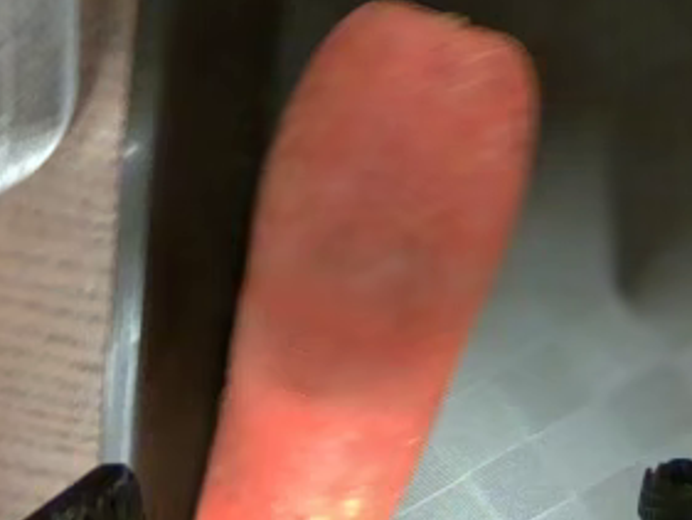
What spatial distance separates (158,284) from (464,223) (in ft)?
0.19

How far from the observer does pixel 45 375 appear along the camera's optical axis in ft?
0.44

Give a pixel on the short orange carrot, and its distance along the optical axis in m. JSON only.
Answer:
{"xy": [368, 269], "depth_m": 0.086}

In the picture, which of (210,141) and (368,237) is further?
(210,141)

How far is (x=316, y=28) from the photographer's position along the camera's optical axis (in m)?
0.11

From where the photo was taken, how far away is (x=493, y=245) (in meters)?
0.09

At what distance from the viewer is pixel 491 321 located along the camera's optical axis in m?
0.12

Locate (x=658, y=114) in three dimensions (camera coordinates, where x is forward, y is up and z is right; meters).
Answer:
(0.107, 0.020, 0.043)

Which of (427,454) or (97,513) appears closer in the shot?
(97,513)

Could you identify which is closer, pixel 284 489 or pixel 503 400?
pixel 284 489

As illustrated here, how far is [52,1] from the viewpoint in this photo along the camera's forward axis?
0.10 meters

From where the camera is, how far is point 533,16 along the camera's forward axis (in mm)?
105

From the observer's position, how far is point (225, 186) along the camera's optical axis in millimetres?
119

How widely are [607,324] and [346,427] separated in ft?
0.15

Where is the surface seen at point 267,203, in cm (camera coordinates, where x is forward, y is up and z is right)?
(9.3, 0.7, -0.9)

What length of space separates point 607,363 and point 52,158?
0.09 meters

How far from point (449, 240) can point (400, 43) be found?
0.071 feet

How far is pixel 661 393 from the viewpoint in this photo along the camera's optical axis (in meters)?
0.12
